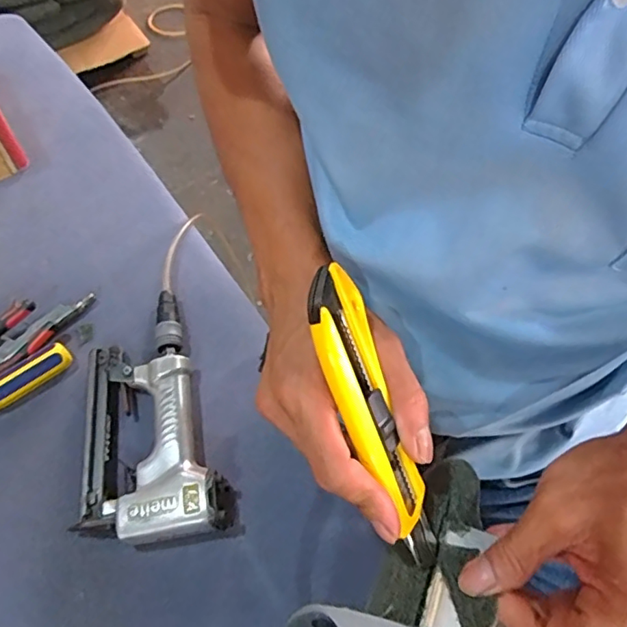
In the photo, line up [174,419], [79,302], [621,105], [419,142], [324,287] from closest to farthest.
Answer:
[621,105] → [419,142] → [324,287] → [174,419] → [79,302]

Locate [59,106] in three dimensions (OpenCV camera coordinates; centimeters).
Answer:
(-36.5, -29.8, 78.8)

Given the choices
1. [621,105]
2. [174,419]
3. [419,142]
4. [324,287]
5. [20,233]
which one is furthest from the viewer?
[20,233]

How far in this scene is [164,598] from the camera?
0.466m

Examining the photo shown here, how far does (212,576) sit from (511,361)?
1.048ft

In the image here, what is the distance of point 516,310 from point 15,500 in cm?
47.7

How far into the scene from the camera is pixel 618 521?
24.0 cm

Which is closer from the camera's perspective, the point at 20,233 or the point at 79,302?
the point at 79,302

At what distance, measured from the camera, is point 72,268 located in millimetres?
646

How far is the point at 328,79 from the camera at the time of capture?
244mm

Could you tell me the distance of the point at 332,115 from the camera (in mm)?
255

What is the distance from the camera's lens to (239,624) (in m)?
0.454

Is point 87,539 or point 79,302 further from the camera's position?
point 79,302

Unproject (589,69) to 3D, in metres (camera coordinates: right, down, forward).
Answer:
(0.094, -0.083, 0.187)

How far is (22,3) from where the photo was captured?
5.370 feet

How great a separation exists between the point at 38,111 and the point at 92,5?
1.322m

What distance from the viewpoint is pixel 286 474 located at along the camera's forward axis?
0.518 meters

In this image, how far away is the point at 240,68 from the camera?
1.153ft

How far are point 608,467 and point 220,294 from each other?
1.552 feet

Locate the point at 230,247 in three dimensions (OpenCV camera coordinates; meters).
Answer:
(-0.239, -0.190, 1.571)

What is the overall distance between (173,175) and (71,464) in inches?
53.21

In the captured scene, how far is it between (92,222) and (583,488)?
24.45 inches

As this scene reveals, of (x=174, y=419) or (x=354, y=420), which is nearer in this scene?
(x=354, y=420)
